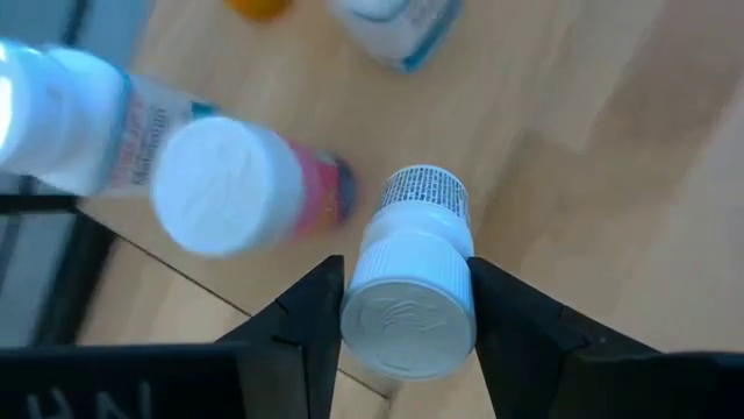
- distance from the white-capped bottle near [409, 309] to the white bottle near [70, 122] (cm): 13
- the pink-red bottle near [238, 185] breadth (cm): 4
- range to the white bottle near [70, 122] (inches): 5
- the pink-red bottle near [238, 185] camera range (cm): 10
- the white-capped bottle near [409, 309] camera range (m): 0.09
